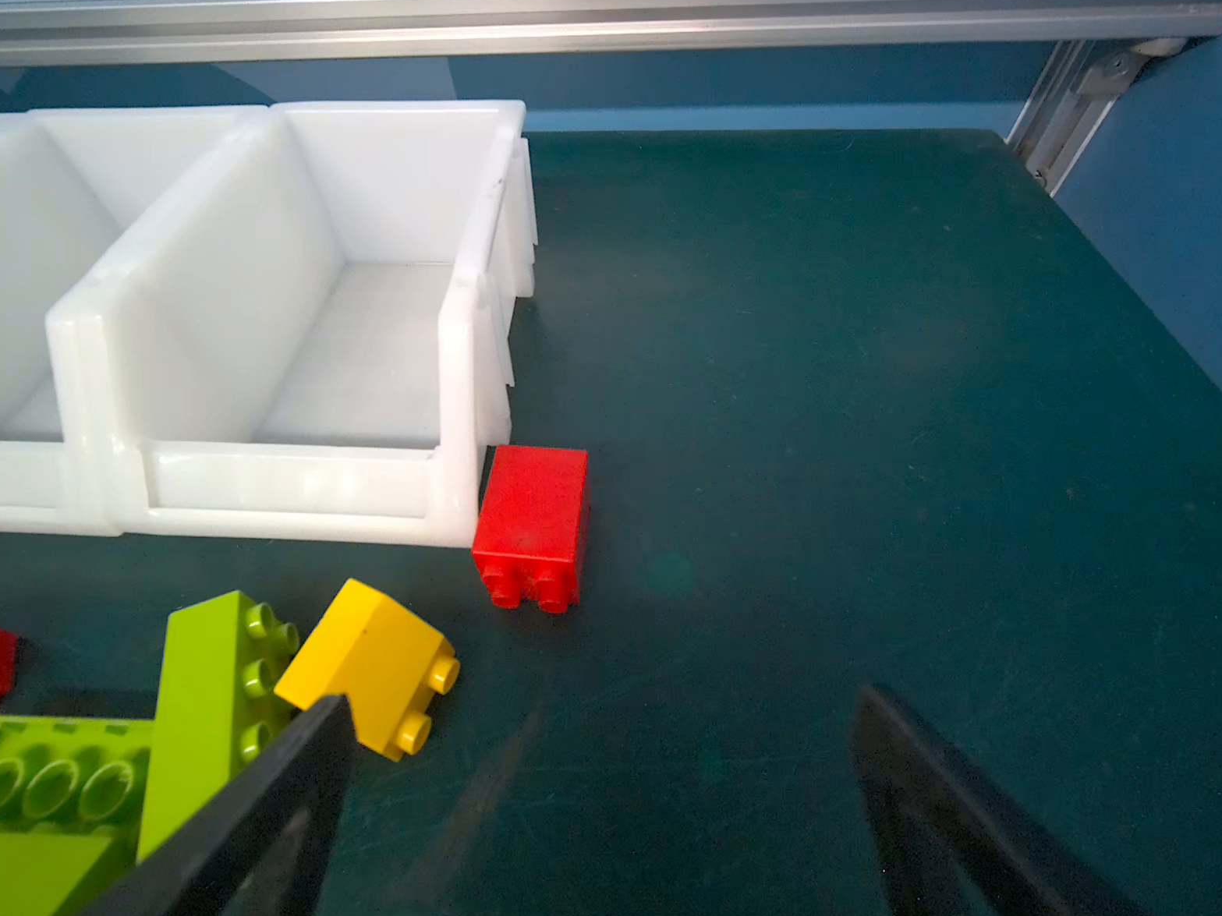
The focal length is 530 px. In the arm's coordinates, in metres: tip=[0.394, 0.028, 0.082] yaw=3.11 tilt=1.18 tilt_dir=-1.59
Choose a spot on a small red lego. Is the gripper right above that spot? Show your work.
Small red lego: pixel (536, 510)
Where the gripper would land: (603, 807)
Gap right in the image: about -0.020 m
Gap up in the image: about 0.069 m
Image right, in the arm's axes = (cos(yaw), sin(yaw)) = (cos(3.11), sin(3.11)) = (-1.000, 0.032)
Image up, in the arm's axes = (-sin(yaw), cos(yaw)) = (-0.032, -1.000)
Move = gap right * image right + gap up * image up = -0.020 * (-1.000, 0.032) + 0.069 * (-0.032, -1.000) = (0.018, -0.070) m
Goal = tip + move = (0.394, 0.028) + (0.018, -0.070) = (0.412, -0.042) m
Distance to move = sqrt(0.018^2 + (-0.070)^2) = 0.072 m
Lined up (within 0.02 m)? 0.072 >= 0.02, so no
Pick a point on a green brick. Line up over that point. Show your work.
Green brick: pixel (229, 649)
Where the gripper would land: (603, 807)
Gap right in the image: about -0.104 m
Gap up in the image: about 0.031 m
Image right, in the arm's axes = (cos(yaw), sin(yaw)) = (cos(3.11), sin(3.11)) = (-1.000, 0.032)
Image up, in the arm's axes = (-sin(yaw), cos(yaw)) = (-0.032, -1.000)
Move = gap right * image right + gap up * image up = -0.104 * (-1.000, 0.032) + 0.031 * (-0.032, -1.000) = (0.103, -0.034) m
Goal = tip + move = (0.394, 0.028) + (0.103, -0.034) = (0.497, -0.006) m
Distance to move = sqrt(0.103^2 + (-0.034)^2) = 0.108 m
Lined up before moving (within 0.02 m)? 0.108 >= 0.02, so no
